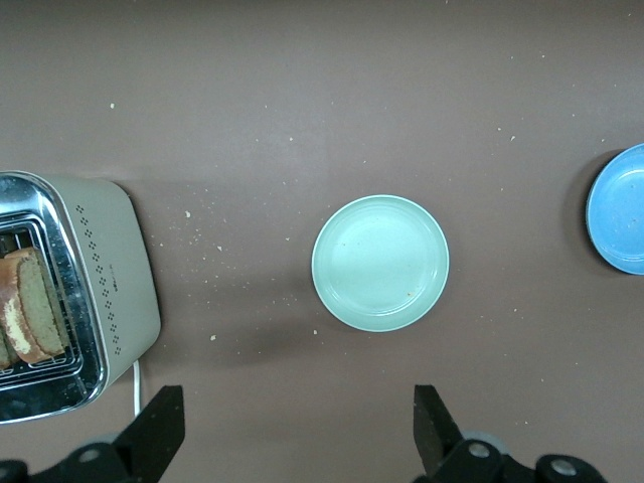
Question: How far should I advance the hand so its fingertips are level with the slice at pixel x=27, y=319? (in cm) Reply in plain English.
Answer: Along the tool axis, the slice at pixel x=27, y=319 sits beyond the tool tip by 16.9 cm.

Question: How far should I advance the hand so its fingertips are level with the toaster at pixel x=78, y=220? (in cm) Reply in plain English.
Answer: Along the tool axis, the toaster at pixel x=78, y=220 sits beyond the tool tip by 23.7 cm.

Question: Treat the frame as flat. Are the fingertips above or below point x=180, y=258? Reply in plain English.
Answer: The fingertips appear below point x=180, y=258 in the frame.

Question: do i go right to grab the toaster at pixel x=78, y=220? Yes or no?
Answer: No

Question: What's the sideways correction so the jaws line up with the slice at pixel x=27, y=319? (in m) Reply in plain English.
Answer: The lateral shift required before the jaws line up with the slice at pixel x=27, y=319 is 0.248 m to the left.

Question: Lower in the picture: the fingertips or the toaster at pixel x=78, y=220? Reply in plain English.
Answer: In the picture, the fingertips appear lower than the toaster at pixel x=78, y=220.

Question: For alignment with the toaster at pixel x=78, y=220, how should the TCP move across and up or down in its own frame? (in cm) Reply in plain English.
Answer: Aligning the claw with the toaster at pixel x=78, y=220 in the tool frame takes 24.2 cm to the left and 6.7 cm up.

